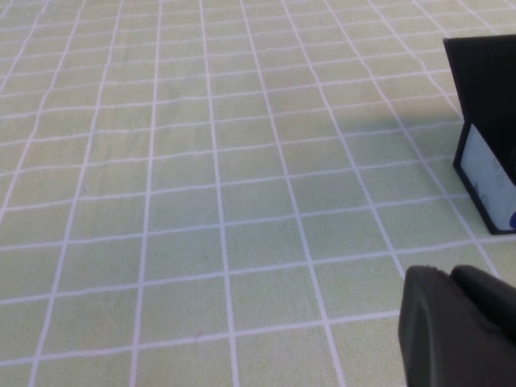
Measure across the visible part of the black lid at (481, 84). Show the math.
Actual size ≈ 5.4 cm
Endpoints: (479, 37), (484, 122)
Apparent size = sqrt((484 - 479)^2 + (122 - 37)^2) = 85 px
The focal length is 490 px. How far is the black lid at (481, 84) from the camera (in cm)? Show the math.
Distance from the camera = focal length * actual size / apparent size = 490 * 5.4 / 85 = 31.1 cm
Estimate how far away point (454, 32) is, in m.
0.513
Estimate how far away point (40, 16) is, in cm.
62.8
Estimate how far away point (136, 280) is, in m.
0.302
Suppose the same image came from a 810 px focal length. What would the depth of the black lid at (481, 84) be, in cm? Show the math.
Distance from the camera = focal length * actual size / apparent size = 810 * 5.4 / 85 = 51.5 cm
